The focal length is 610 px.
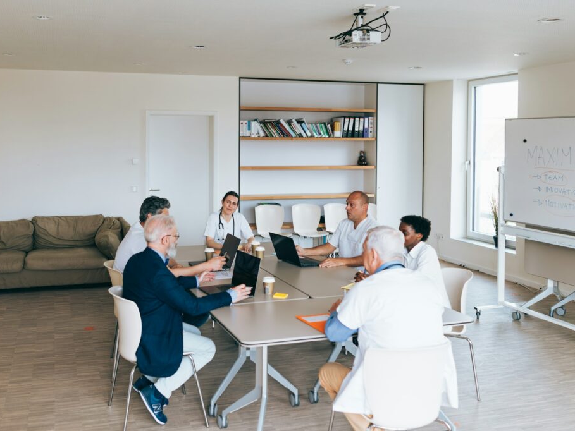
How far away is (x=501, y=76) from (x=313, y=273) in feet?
16.4

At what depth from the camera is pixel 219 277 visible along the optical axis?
4.42 m

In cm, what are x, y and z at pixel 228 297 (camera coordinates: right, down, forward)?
(-35, 49, 361)

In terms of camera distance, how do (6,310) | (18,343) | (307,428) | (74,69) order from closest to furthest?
(307,428), (18,343), (6,310), (74,69)

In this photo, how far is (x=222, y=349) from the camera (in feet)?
16.8

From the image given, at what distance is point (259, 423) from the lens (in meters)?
3.38

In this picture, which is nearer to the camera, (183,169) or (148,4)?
(148,4)

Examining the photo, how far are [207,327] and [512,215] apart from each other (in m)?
3.26

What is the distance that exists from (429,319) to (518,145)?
156 inches

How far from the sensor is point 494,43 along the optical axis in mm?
5850

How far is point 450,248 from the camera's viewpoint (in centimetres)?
906

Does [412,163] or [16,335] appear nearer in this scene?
[16,335]

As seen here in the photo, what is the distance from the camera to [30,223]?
7707 mm

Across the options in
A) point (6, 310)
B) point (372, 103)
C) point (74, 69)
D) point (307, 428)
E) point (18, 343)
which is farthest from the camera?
point (372, 103)

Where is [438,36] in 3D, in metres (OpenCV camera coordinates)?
(1.37, -1.63, 5.55)

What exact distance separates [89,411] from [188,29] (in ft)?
10.5

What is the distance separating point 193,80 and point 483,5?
4893 mm

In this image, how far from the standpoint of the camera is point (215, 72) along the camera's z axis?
8.18m

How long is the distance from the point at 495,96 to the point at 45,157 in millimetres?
6151

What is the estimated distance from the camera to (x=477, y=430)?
3.66 metres

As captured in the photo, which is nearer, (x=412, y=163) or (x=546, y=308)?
(x=546, y=308)

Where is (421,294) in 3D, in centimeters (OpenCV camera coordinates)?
(60, 35, 271)

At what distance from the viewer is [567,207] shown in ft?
18.3
